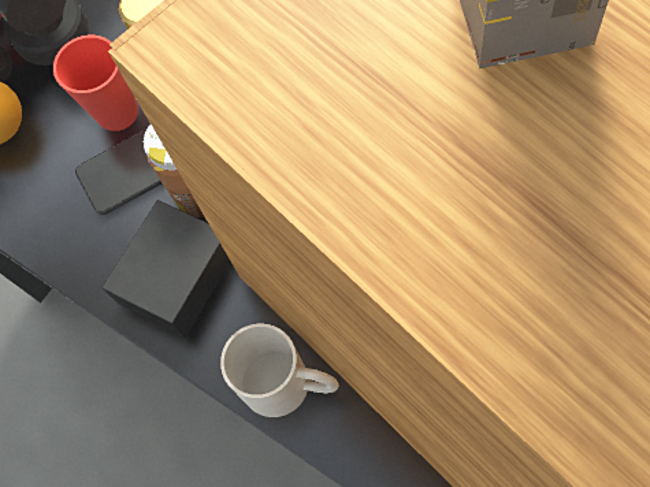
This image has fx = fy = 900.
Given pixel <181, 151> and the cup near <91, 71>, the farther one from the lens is the cup near <91, 71>.
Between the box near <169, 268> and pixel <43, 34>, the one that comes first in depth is the box near <169, 268>.
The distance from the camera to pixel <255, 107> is 54.1 centimetres.
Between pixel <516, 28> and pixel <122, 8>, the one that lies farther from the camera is pixel <122, 8>.
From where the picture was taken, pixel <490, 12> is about 48.3 centimetres away.
